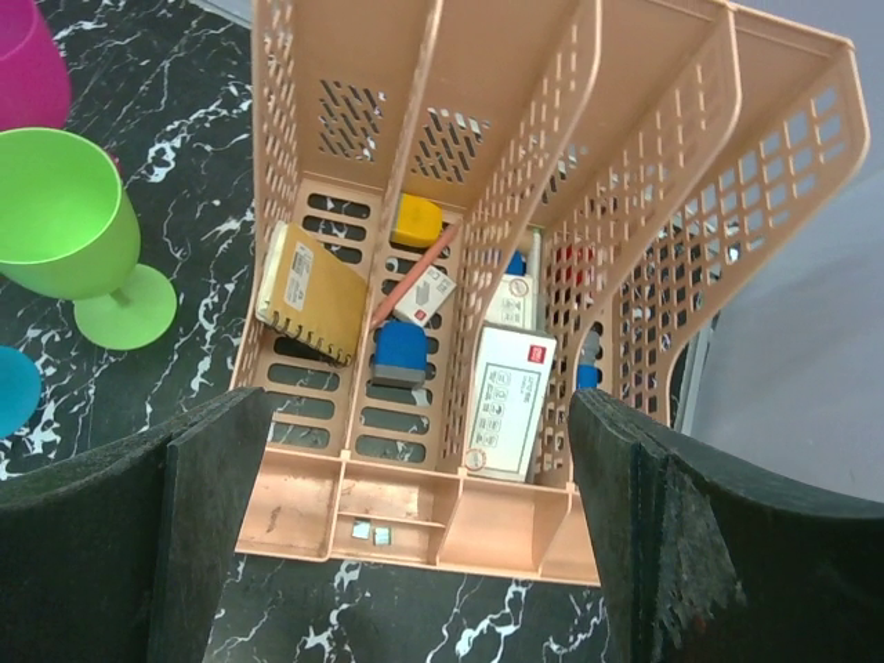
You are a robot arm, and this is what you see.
Tell me which is closer to the gripper's fingertips, the pink bowl located at (35,83) or the peach slotted desk organizer located at (670,134).
the peach slotted desk organizer
What lateral direction should the gripper take to retreat from the notebook?
right
To get the pink bowl located at (35,83) to the notebook, which way does it have to go in the frame: down or up?
down
